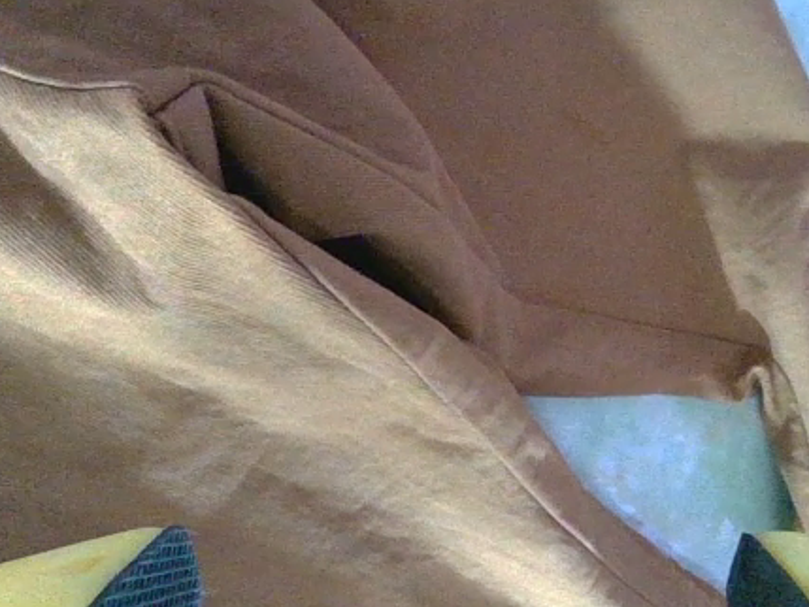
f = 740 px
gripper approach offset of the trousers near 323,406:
9.1 cm
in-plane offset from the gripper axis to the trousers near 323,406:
left: 3.8 cm; down: 5.3 cm
